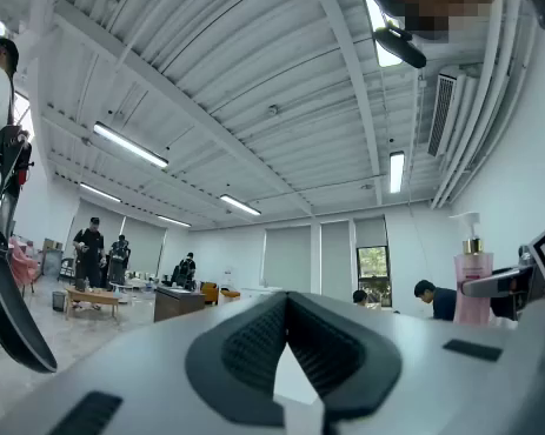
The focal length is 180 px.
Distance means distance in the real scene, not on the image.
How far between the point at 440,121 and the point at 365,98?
3.099ft

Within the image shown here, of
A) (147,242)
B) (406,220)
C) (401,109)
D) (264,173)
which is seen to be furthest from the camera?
(147,242)

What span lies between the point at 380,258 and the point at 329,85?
376.3 centimetres

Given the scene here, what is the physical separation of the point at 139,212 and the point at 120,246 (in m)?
1.856

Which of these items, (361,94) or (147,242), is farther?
(147,242)

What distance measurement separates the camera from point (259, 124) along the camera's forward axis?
203.0 cm

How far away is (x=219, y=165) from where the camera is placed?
2.964m

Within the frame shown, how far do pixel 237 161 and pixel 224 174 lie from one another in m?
0.565

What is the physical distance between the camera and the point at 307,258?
4.589m

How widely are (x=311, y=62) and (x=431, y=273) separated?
433.5 centimetres

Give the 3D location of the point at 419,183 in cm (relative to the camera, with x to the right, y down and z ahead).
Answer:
(299.2, -64.7, 290.8)

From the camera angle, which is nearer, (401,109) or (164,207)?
(401,109)

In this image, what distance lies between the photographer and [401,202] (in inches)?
132.03

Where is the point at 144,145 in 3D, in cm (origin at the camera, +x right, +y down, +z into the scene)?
(-213.3, -115.5, 245.4)

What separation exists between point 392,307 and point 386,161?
3.046 metres

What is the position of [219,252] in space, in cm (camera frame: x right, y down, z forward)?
(-184.9, 122.3, 608.2)

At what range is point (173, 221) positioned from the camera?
227.17 inches

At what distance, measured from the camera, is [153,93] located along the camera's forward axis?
4.504 ft

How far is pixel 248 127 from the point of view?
6.911ft

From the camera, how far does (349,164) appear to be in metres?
2.664

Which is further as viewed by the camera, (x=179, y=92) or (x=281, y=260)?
(x=281, y=260)

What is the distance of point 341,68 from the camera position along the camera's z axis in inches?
48.69

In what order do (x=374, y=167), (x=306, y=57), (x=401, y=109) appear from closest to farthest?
(x=306, y=57), (x=401, y=109), (x=374, y=167)
